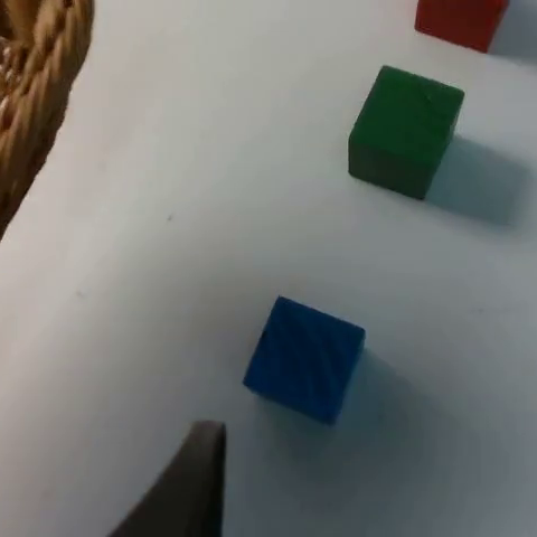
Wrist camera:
(1) Is the width of the green cube at column 406, row 131 above 0.09 metres? Yes or no?
Solution: no
(2) Test: the blue cube at column 305, row 358 width greater than 0.07 metres? Yes or no?
Solution: no
